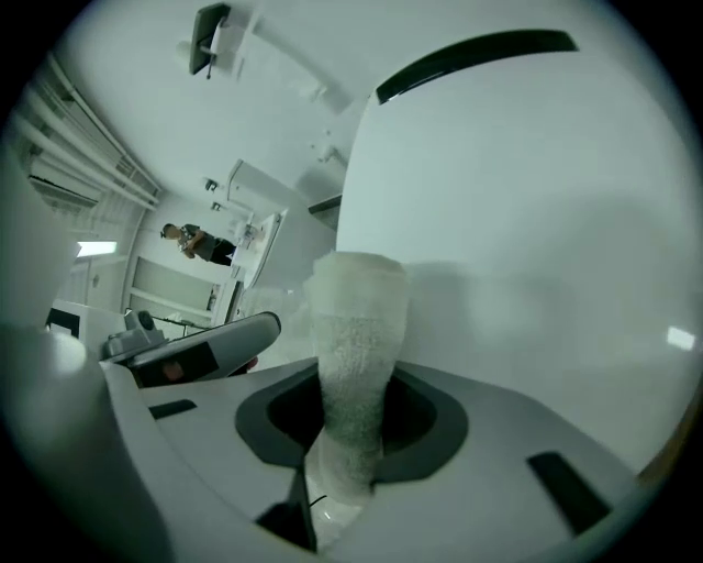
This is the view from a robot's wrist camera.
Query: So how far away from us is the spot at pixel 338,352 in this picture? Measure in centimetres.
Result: Estimated at 6.9 centimetres.
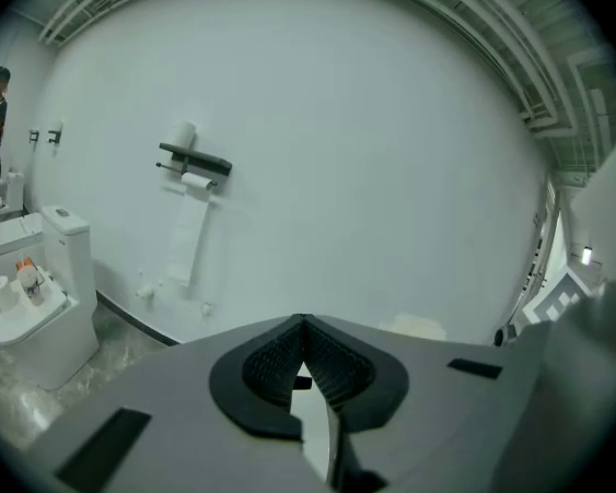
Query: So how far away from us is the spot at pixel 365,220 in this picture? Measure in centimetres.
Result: Estimated at 61.5 centimetres.
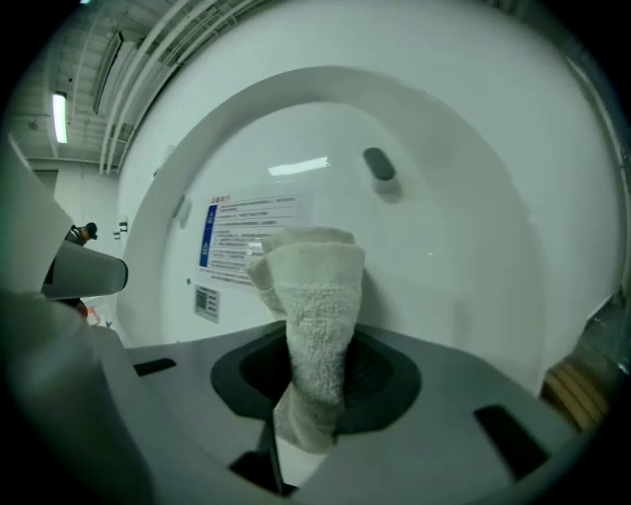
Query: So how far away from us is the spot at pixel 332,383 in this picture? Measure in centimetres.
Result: Estimated at 6.7 centimetres.
